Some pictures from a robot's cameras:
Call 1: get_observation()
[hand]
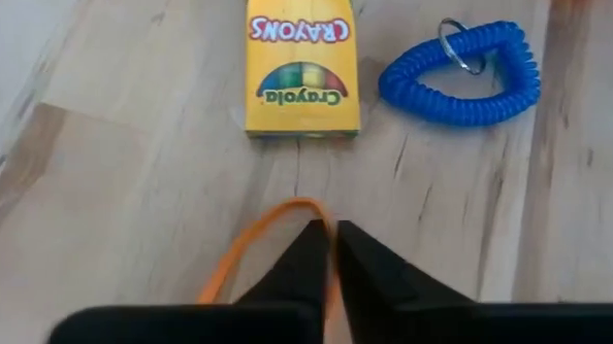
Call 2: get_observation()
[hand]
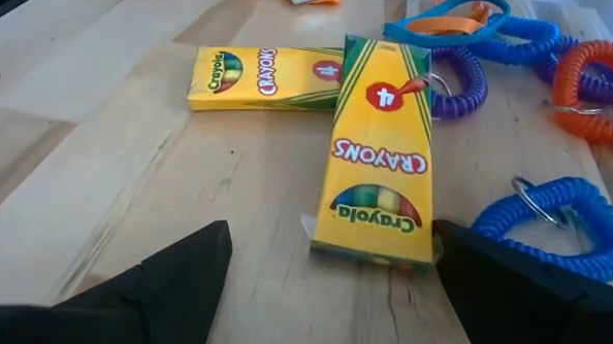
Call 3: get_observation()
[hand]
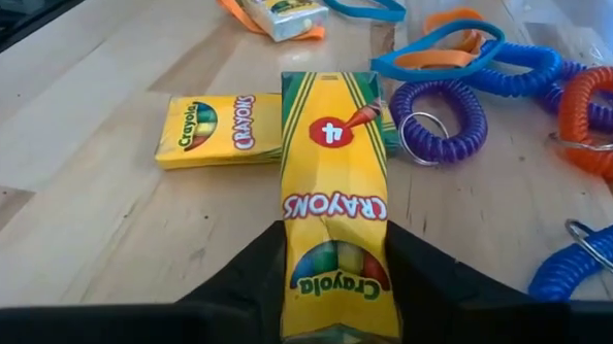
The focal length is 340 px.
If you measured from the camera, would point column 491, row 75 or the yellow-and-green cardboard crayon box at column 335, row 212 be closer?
The yellow-and-green cardboard crayon box at column 335, row 212

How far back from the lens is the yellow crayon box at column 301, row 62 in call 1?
9.1 centimeters

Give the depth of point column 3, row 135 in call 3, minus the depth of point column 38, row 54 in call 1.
4.6 centimeters

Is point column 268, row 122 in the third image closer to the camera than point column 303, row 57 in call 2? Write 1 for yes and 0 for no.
1

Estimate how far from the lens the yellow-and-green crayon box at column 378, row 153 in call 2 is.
11.6 centimeters

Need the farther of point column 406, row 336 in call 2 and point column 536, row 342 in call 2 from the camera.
Point column 406, row 336 in call 2

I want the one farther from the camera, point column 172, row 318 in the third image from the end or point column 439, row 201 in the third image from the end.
Point column 439, row 201 in the third image from the end

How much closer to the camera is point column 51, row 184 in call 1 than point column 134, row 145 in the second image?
4.7 centimeters

